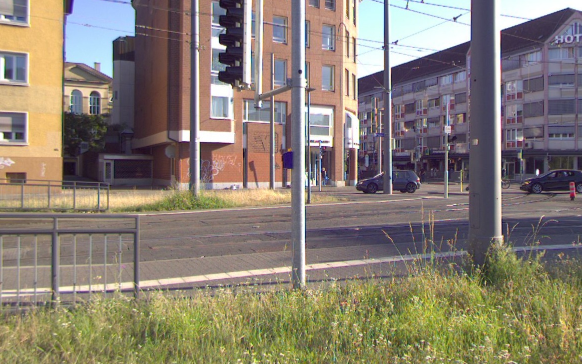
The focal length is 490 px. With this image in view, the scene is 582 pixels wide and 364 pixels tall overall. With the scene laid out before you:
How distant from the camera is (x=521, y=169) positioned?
2409 inches

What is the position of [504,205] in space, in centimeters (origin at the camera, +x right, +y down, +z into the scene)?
(760, 80, 1707)

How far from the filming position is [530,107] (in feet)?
195

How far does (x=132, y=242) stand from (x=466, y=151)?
625 cm

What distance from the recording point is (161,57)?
3535cm

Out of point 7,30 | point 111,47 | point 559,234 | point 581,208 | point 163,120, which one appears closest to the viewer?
point 559,234

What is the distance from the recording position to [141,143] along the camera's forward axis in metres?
46.8

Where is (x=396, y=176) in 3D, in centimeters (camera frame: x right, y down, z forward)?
(664, -30, 3063)

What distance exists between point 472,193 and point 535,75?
201 feet

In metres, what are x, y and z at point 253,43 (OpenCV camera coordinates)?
(-0.54, -1.96, 7.24)

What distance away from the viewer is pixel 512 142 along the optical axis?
61.9m

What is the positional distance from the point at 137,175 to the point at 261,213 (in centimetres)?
3180

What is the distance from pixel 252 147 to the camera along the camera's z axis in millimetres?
37713

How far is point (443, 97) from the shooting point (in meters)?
74.9

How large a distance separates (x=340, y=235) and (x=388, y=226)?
1.92m

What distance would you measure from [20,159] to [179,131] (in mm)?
9492

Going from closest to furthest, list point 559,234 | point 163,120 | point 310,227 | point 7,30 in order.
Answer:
point 559,234
point 310,227
point 7,30
point 163,120

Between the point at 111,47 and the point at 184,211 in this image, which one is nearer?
the point at 184,211

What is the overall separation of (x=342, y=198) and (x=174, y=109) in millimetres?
18493

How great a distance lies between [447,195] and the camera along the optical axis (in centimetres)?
2239

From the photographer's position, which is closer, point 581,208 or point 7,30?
point 581,208

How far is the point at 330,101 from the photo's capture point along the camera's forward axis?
40.6 meters

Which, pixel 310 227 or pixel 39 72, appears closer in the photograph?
pixel 310 227
